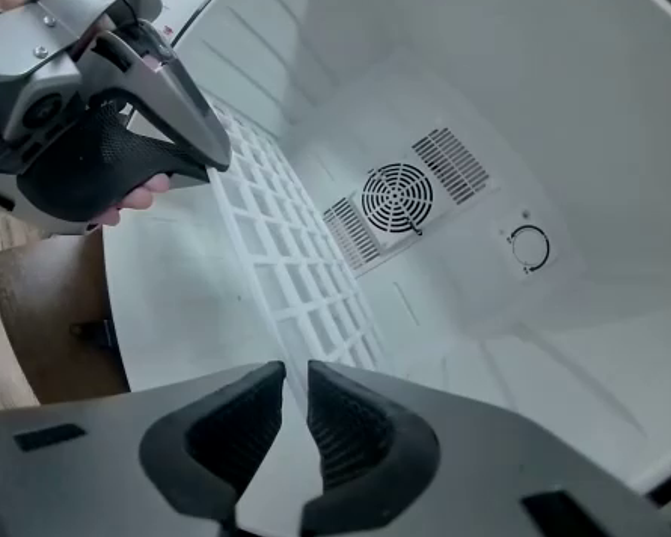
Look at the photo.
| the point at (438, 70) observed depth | 20.6 centimeters |
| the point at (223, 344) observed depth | 25.4 centimeters |
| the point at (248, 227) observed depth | 12.8 centimeters |
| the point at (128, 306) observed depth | 17.5 centimeters |
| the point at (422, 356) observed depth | 24.6 centimeters |
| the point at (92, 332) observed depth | 15.7 centimeters |
